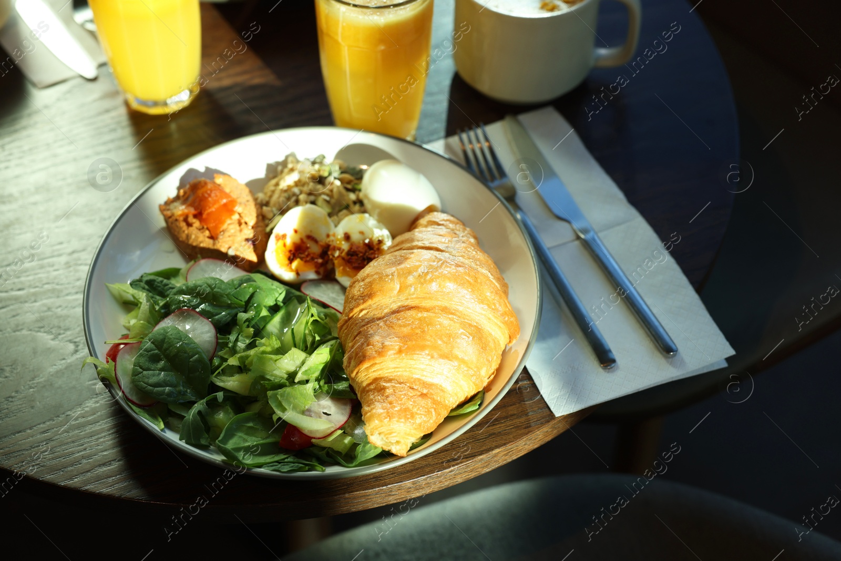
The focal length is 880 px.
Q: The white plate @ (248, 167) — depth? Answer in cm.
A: 57.0
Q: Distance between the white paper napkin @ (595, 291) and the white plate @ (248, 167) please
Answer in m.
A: 0.234
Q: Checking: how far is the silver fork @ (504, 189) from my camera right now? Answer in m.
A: 0.582
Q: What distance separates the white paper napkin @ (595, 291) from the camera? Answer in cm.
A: 53.5
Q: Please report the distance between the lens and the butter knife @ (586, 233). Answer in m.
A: 0.556
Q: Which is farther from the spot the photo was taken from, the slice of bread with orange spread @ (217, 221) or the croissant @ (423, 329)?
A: slice of bread with orange spread
